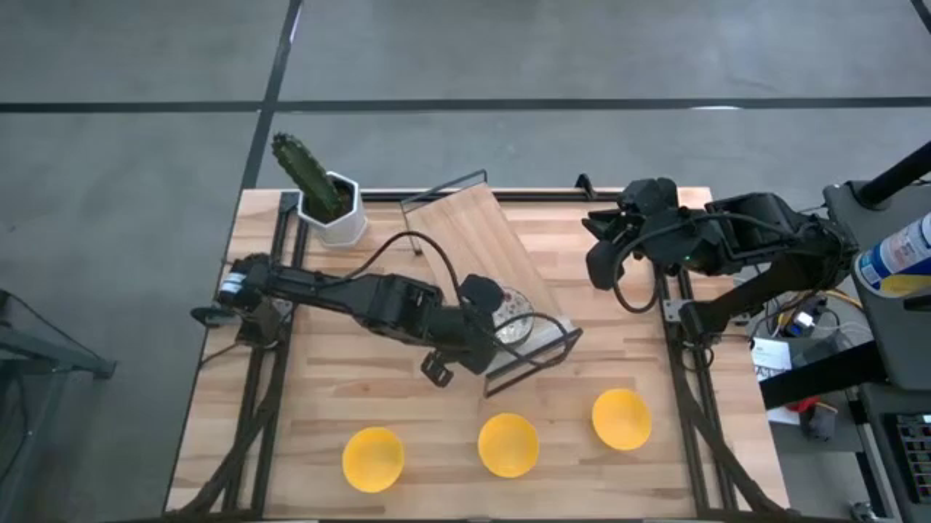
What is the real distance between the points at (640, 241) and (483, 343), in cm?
24.9
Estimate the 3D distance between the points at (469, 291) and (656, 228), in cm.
30.0
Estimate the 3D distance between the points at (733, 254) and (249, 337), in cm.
83.2
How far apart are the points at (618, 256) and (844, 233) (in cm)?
30.0
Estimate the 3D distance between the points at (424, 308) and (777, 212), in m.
0.428
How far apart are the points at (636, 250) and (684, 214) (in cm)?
12.8
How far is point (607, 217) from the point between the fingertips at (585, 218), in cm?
3.6
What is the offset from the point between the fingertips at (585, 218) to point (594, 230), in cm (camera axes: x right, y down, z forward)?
0.5, 2.0, -3.0
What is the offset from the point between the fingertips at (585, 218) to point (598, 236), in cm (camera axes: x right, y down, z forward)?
1.2, 2.9, -3.0
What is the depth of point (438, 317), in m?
0.591
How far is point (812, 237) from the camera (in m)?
0.555
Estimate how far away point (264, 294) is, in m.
0.627
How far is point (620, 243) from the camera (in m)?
0.634
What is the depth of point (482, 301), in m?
0.703
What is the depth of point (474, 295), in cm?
71.3
